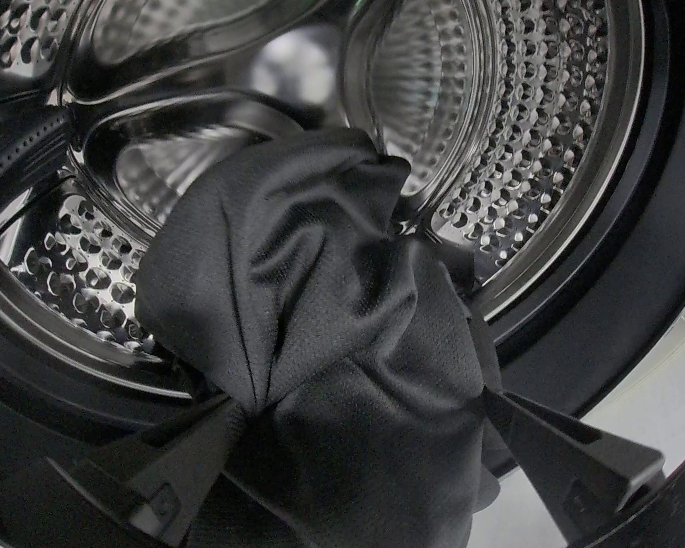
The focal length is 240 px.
### I'm trying to figure out if pixel (195,106) or pixel (452,203) is closer to the camera. Which?
Pixel (195,106) sits closer.

### distance from camera to pixel (283,104), in m? No need to be exact.
Its depth is about 0.18 metres.

### Which is the far one, pixel (457,158) or pixel (487,230)?
Pixel (457,158) lies farther out.

### What distance is pixel (545,356) from the camera at, in m? No need to be exact.
It's roughly 0.10 metres from the lens.

### Give me the range from the camera to pixel (551,168). Answer in m. No need to be exact.
Somewhere near 0.18 metres.

